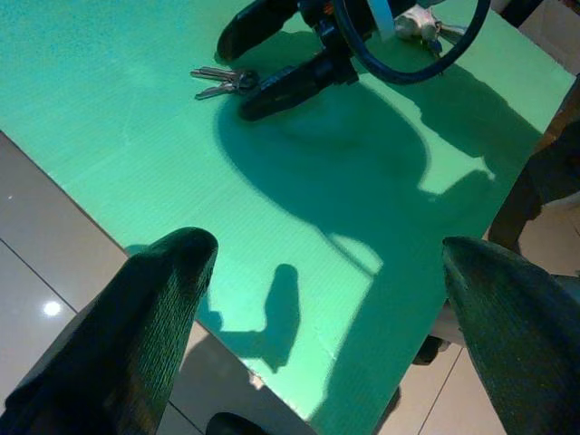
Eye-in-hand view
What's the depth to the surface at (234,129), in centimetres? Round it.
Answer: The camera is 25cm from the surface at (234,129).
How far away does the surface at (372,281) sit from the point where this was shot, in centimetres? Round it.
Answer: 24cm.
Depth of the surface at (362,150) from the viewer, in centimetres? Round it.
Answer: The surface at (362,150) sits about 28cm away.
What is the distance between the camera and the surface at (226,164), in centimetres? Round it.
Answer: The camera is 24cm from the surface at (226,164).
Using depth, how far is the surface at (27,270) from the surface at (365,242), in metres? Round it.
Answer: Somewhere around 0.66m.
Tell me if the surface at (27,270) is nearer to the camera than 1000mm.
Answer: yes
